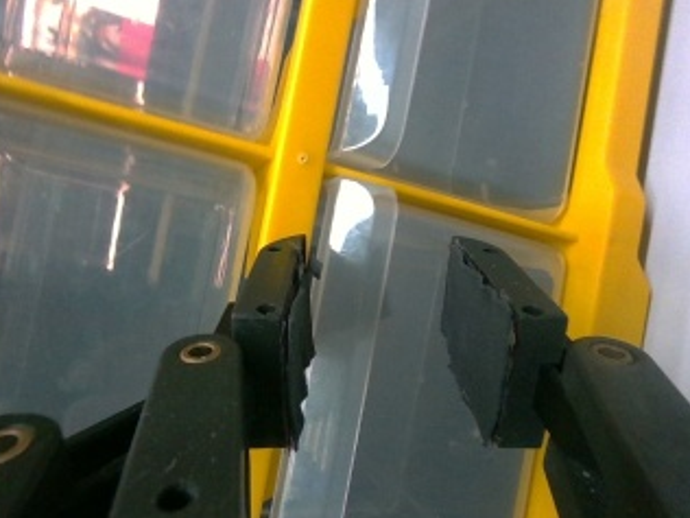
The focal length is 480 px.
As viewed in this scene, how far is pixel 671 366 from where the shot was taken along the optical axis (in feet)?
0.449

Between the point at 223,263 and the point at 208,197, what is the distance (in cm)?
1.5

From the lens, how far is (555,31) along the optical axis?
0.145m

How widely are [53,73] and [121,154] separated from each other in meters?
0.020

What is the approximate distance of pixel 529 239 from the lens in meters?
0.141

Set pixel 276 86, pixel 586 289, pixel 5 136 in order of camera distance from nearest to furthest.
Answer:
1. pixel 5 136
2. pixel 276 86
3. pixel 586 289

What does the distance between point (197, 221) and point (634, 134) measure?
130mm

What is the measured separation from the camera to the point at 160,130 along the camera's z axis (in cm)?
10.1

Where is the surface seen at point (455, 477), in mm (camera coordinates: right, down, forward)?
(30, 60, 131)

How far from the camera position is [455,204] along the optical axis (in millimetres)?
129

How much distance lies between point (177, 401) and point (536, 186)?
121 mm

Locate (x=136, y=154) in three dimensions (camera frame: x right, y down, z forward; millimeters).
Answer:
(-45, -23, 101)

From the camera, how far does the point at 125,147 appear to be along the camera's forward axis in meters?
0.100

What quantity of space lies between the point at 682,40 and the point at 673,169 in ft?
0.139

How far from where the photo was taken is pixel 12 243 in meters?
0.092

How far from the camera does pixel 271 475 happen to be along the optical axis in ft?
0.358

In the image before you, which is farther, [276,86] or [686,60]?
[686,60]

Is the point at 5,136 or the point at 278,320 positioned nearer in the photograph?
the point at 278,320

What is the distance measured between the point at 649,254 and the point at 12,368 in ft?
0.564

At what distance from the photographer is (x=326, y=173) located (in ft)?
0.371

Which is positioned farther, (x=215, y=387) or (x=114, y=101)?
(x=114, y=101)

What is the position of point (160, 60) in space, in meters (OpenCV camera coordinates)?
(-0.040, -0.043, 0.102)

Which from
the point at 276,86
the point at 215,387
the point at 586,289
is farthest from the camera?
the point at 586,289
